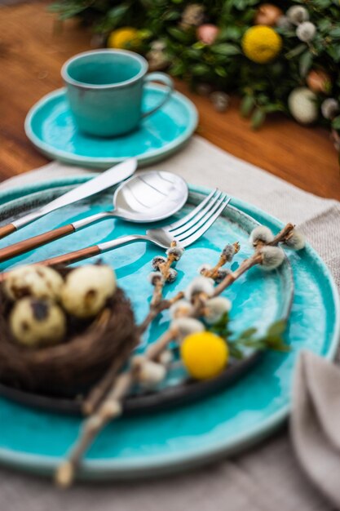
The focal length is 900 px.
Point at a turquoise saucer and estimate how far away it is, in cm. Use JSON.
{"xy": [112, 150], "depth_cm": 73.9}
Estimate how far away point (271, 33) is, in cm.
76.4
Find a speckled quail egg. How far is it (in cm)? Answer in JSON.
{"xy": [37, 322], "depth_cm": 48.2}
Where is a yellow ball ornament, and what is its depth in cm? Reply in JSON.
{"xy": [204, 354], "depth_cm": 49.3}
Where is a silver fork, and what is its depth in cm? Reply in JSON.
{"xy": [160, 234], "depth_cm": 61.5}
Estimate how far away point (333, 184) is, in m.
0.725
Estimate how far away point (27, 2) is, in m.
1.010
